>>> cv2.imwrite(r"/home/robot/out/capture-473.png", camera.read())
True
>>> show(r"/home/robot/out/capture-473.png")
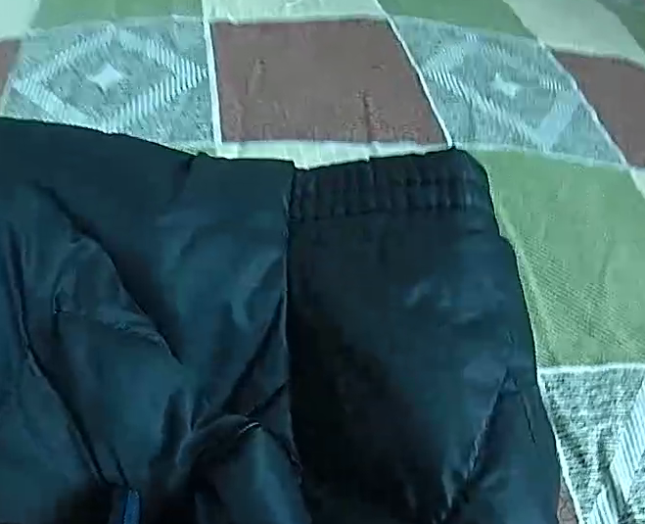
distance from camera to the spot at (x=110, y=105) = 24.5 centimeters.
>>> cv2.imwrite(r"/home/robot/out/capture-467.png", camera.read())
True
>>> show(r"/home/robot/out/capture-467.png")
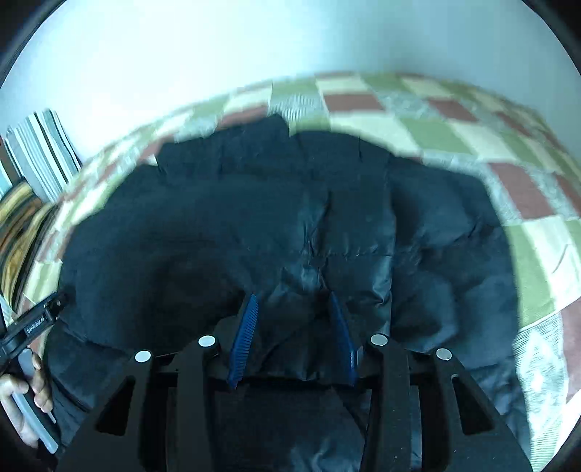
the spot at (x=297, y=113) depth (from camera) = 31.6 centimeters.
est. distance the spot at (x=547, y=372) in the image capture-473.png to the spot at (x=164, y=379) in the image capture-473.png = 12.8 centimeters.
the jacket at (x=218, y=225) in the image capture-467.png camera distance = 16.5 centimeters.
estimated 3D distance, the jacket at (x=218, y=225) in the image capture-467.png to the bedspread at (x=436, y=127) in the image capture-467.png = 32.6 centimeters.
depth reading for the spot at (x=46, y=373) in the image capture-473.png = 10.8 centimeters.
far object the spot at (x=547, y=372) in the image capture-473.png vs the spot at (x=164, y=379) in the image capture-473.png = The spot at (x=547, y=372) in the image capture-473.png.
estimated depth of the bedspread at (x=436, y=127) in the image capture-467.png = 25.0 centimeters.
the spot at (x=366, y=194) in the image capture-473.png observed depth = 13.2 centimeters.
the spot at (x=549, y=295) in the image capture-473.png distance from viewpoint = 20.7 centimeters.
